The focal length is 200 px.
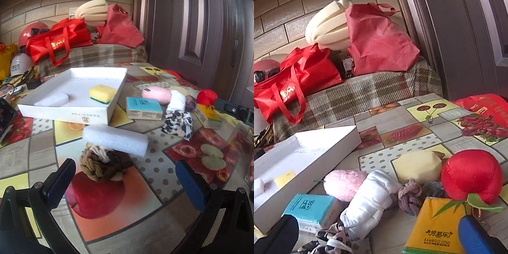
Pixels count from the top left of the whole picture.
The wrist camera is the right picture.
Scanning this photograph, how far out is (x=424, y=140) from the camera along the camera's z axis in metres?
0.386

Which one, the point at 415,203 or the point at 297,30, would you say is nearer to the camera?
the point at 415,203

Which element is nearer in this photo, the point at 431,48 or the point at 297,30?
the point at 431,48

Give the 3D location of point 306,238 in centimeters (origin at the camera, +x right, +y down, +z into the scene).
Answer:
(-9.7, 14.1, 21.2)

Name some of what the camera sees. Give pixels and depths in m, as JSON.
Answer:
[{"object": "red stuffed apple", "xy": [471, 174], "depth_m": 0.169}, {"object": "yellow tissue pack", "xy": [436, 237], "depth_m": 0.143}, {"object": "pink fluffy sponge", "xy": [345, 184], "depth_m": 0.233}, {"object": "rolled white cloth", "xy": [371, 206], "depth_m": 0.198}]

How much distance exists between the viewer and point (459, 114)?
46.2 cm

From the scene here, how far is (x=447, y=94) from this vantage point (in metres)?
0.799

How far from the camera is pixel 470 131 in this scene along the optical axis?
362 mm

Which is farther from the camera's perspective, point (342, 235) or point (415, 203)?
point (415, 203)

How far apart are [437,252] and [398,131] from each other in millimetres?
350

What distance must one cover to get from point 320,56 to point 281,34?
1.556 ft

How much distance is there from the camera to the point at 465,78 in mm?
776

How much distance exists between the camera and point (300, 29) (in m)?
0.996

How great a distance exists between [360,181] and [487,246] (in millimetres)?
183

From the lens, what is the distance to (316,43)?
29.90 inches

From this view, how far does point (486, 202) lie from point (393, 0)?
1.175 m

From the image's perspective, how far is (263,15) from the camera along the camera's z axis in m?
0.929

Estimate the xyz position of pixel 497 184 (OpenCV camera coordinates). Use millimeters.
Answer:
(116, 53, 165)
